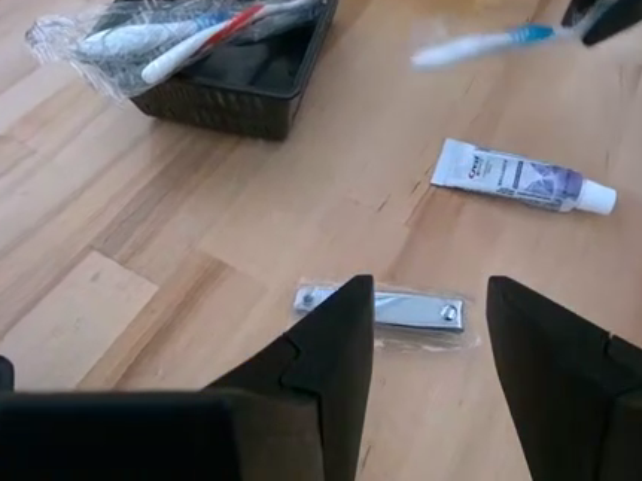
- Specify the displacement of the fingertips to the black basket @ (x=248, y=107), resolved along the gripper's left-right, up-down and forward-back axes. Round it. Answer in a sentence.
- You'd move 3 in left, 1 in up and 6 in forward.
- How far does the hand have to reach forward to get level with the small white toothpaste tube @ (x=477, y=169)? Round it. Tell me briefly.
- Looks like 7 in.
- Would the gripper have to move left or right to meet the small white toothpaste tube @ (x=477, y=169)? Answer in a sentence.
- I'd say right.
